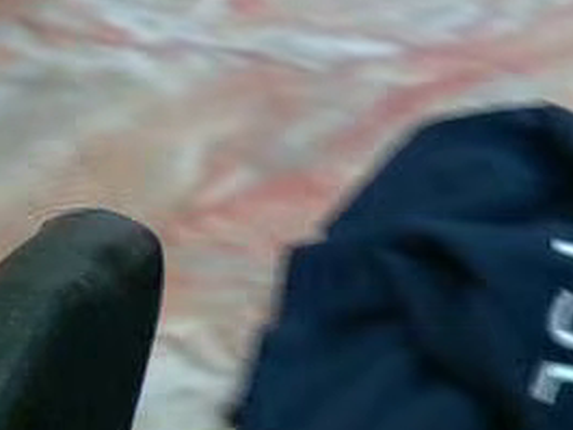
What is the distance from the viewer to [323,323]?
0.248m

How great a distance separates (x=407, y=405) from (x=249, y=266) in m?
0.133

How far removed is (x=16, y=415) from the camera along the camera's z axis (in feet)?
0.222

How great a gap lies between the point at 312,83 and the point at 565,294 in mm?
270

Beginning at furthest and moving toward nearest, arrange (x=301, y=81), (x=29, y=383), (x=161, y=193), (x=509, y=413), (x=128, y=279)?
(x=301, y=81) → (x=161, y=193) → (x=509, y=413) → (x=128, y=279) → (x=29, y=383)

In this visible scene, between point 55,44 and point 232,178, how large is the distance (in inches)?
9.21

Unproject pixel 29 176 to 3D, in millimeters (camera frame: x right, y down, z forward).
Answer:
(-113, -18, 407)

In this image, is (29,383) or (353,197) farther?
(353,197)

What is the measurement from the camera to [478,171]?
29.2 cm

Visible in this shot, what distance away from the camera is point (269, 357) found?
0.823 ft

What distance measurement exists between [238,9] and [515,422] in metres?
0.423

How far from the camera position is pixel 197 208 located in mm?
357

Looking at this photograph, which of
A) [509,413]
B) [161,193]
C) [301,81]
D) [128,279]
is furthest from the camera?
[301,81]

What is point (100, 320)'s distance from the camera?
0.083 meters

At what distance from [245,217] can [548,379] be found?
18.1 cm

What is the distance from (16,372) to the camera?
0.229 ft

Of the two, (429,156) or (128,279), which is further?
(429,156)

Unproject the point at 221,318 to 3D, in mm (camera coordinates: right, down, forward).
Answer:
(-20, 34, 295)

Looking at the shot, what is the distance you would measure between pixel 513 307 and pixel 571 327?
0.013m

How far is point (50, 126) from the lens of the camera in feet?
1.477

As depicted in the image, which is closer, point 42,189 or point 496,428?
point 496,428

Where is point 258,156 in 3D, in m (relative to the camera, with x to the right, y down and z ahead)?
(-0.011, -0.025, 0.387)

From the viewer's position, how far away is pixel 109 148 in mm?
417
